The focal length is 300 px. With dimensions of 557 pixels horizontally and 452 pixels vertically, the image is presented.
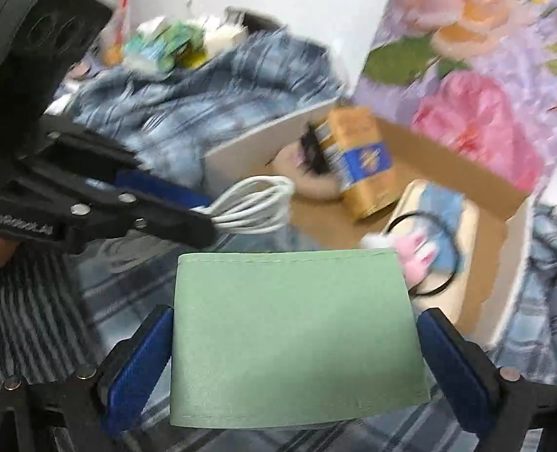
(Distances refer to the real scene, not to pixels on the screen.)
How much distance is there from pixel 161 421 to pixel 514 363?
0.224 meters

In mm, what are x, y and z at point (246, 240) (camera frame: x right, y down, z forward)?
(-23, 10, 221)

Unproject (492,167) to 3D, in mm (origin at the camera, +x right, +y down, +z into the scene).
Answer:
(240, -66, 272)

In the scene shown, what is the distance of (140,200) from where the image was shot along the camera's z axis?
12.9 cm

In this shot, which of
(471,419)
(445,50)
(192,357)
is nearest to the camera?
(471,419)

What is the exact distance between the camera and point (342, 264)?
12.3cm

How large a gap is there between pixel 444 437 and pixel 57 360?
0.221 metres

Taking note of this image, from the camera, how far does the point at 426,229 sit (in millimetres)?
196

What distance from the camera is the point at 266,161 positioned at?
11.41 inches

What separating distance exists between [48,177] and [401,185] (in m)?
0.278

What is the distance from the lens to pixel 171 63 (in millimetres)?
457

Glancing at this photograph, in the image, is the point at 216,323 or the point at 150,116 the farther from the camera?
the point at 150,116

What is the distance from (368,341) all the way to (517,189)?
0.767 ft

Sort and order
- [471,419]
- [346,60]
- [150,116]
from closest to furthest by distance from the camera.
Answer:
[471,419] < [150,116] < [346,60]

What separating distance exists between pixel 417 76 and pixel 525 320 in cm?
31.3

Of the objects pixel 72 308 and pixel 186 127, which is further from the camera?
pixel 186 127

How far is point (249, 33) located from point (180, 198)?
0.584m

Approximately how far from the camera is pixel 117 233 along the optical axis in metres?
0.118

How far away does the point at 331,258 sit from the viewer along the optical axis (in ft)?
0.407

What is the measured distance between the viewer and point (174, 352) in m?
0.099

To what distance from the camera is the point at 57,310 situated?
0.490 ft

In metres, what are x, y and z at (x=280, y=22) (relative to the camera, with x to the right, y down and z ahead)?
(-0.001, -0.465, 0.575)

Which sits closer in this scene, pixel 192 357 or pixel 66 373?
pixel 192 357
